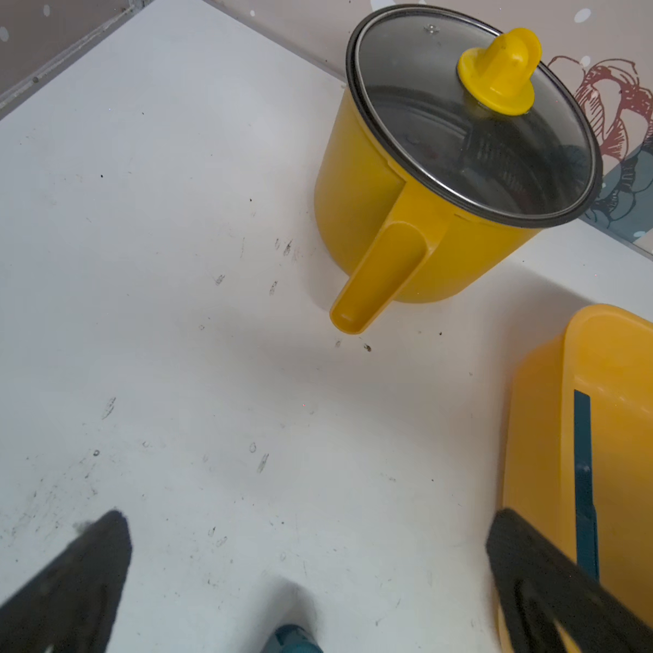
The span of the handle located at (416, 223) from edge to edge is 0.027 metres.
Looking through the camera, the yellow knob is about 0.198 metres away.
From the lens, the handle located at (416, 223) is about 0.182 metres away.
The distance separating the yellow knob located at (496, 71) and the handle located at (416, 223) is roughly 0.095 metres.
